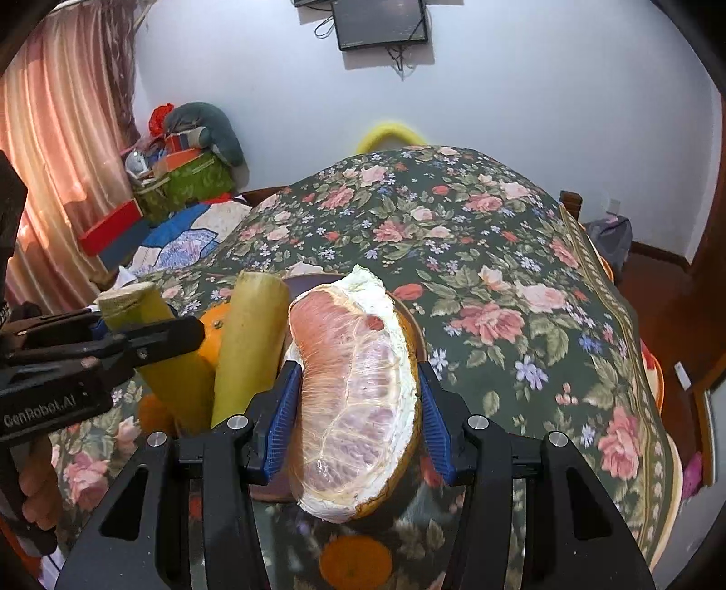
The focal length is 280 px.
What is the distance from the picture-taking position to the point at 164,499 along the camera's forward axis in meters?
0.042

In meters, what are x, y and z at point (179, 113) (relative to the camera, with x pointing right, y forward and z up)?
(-1.012, 1.112, 1.084)

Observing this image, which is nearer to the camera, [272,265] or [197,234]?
[272,265]

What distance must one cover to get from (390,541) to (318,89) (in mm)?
1523

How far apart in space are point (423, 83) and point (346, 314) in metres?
1.310

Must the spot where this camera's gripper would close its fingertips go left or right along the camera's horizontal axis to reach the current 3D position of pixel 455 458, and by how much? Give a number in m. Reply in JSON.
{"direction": "right", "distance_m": 0.026}

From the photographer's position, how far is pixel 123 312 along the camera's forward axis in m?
0.100

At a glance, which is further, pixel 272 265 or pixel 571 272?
pixel 272 265

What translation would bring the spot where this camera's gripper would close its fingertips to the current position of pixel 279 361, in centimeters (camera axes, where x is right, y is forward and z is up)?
(-4.3, 2.1, 0.3)

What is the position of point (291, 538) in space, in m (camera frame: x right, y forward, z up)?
(-0.034, 0.109, -0.129)

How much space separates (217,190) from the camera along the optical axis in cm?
141.8

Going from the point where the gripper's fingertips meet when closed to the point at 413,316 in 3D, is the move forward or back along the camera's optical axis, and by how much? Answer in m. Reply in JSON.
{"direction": "forward", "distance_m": 0.094}

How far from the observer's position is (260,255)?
40.8 cm

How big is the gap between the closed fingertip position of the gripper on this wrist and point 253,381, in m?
0.055

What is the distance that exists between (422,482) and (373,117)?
1395 mm

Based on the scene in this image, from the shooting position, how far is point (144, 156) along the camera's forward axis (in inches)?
48.42

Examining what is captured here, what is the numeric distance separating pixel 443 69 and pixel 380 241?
3.641ft

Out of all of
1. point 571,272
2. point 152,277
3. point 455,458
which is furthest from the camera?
point 152,277

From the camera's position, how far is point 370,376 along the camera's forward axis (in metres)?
0.101

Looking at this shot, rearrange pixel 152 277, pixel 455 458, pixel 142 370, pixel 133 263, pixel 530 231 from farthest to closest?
pixel 133 263 > pixel 152 277 > pixel 530 231 > pixel 142 370 > pixel 455 458

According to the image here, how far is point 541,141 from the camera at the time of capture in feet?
3.087

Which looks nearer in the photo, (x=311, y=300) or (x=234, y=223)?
(x=311, y=300)

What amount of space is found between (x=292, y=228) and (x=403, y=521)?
1.410ft

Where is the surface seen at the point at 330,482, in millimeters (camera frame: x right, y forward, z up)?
(-8, 81, -61)

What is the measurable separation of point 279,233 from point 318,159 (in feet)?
3.678

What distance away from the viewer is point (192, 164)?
1214mm

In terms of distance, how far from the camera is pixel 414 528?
10.8 centimetres
